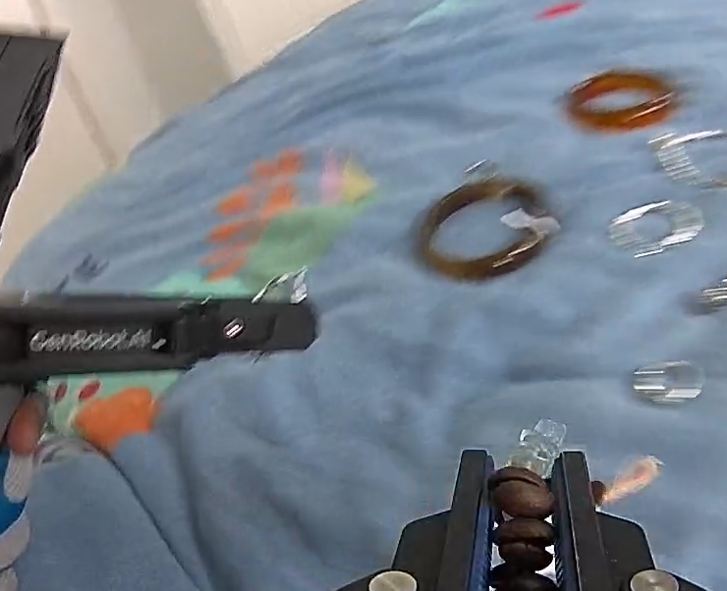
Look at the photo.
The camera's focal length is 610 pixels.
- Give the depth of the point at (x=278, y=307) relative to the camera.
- 21.9 cm
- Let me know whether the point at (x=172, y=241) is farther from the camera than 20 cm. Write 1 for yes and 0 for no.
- 1
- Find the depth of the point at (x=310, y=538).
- 23.1 cm
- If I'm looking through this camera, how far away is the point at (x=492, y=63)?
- 48.6 cm
